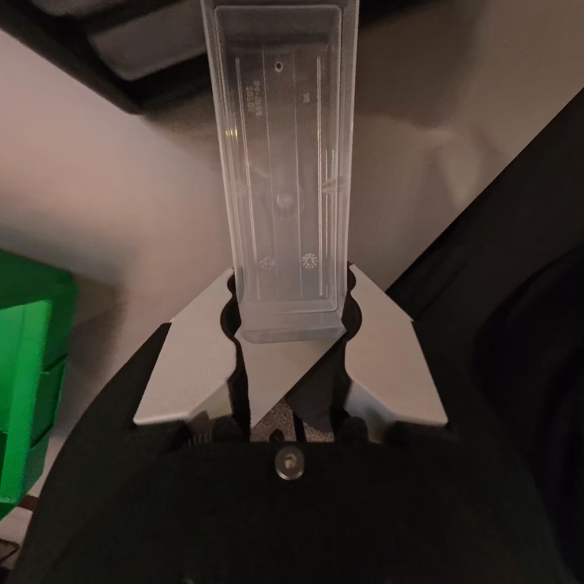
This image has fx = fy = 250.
depth order pixel (563, 516) vs pixel (263, 28) - farther ... pixel (563, 516)
depth order pixel (549, 177) vs pixel (310, 117) - farther ... pixel (549, 177)
depth order pixel (531, 135) vs pixel (73, 130) - farther ... pixel (531, 135)
pixel (522, 418) depth (mm) ... 229
distance from pixel (73, 130) to pixel (522, 418) (mm) ... 433
